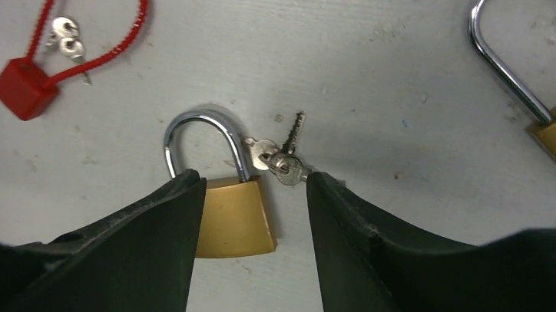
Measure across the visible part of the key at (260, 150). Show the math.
True size ≈ 1.9 cm
Endpoints: (258, 168), (262, 140)
Apparent size = √((262 − 258)² + (168 − 140)²) = 28 px
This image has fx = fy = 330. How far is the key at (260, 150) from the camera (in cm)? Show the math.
Distance from the camera = focal length × true size / apparent size = 330 × 1.9 / 28 = 22.4 cm
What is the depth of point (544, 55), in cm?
16.0
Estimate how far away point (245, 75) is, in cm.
20.1
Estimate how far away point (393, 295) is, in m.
0.057
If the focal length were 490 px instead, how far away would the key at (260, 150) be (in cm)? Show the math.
Distance from the camera = focal length × true size / apparent size = 490 × 1.9 / 28 = 33.2 cm
